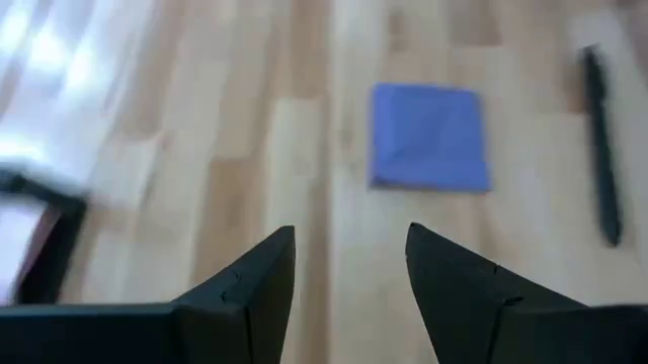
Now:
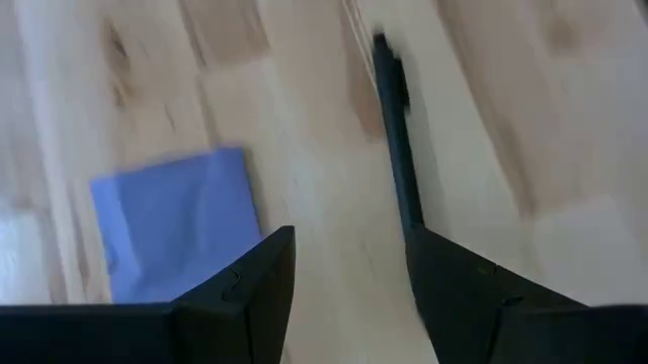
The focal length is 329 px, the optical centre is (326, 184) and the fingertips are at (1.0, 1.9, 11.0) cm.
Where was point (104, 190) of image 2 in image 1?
[378, 93]
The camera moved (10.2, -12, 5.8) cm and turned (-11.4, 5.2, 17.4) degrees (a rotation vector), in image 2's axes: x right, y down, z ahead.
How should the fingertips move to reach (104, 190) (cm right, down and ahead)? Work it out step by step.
Match in image 1: (378, 93)
Lens distortion: small
Without the rotation = (378, 93) rotated by (11.4, -5.2, -17.4) degrees = (309, 11)
Disparity in x = 309 − 104 = 205 px
Pixels from centre = 309 − 326 = -17 px
Depth = (focal length × move right − pixels from centre × move ahead) ÷ disparity = (329 × 10.2 − (-17) × 5.8) ÷ 205 = (3355.8 − (-98.6)) ÷ 205 = 3454.4 ÷ 205 = 16.9 cm
Right of the camera = (x − centre x) × depth ÷ focal length = (104 − 326) × 16.9 ÷ 329 = -11.4 cm
Down from the camera = (y − centre y) × depth ÷ focal length = (190 − 184) × 16.9 ÷ 329 = 0.3 cm
Offset = (right, down, depth) − fingertips = (-11.4, 0.3, 16.9) − (1.0, 1.9, 11.0) = (-12.4, -1.6, 5.9) cm
Between the fingers? no
